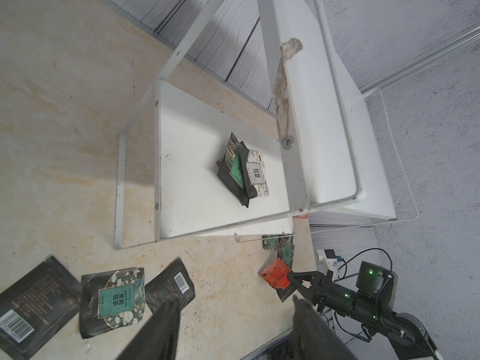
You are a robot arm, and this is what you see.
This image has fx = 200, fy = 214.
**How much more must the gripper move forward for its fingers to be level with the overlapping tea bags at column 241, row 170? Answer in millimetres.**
238 millimetres more.

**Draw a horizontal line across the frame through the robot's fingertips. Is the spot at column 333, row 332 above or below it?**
In the frame, the spot at column 333, row 332 is below the robot's fingertips.

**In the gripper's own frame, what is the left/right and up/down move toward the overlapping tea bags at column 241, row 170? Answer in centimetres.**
Go 2 centimetres to the right and 3 centimetres down.

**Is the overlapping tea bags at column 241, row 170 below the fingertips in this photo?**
No.

